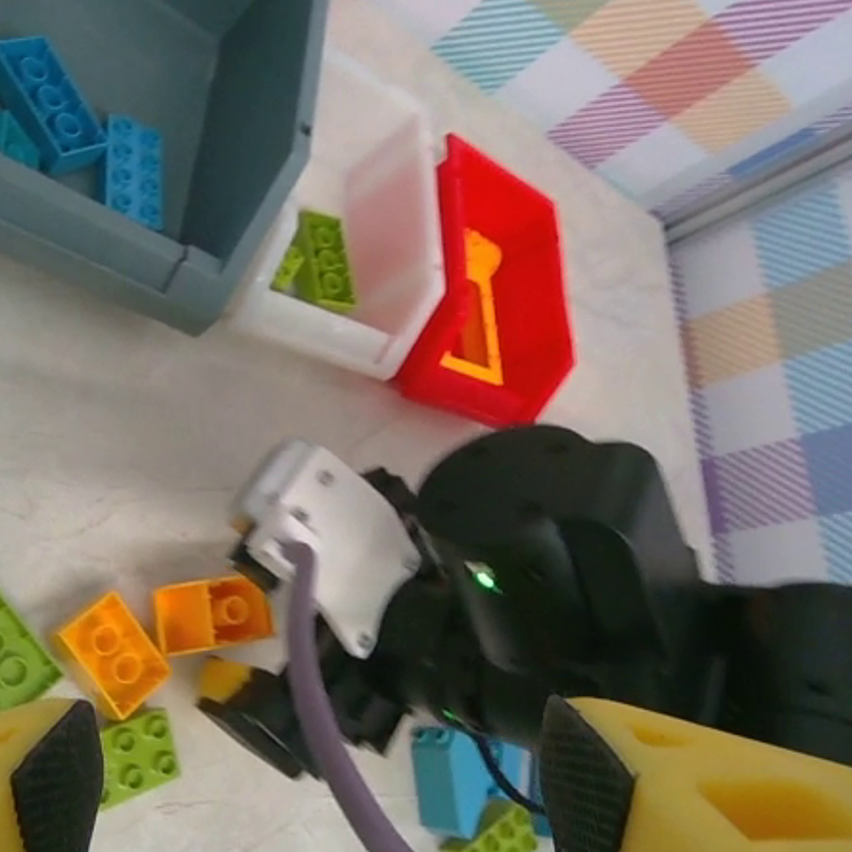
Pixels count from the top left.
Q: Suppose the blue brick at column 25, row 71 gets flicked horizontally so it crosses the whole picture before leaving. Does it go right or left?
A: Right
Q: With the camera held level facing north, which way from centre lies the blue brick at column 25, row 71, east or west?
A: West
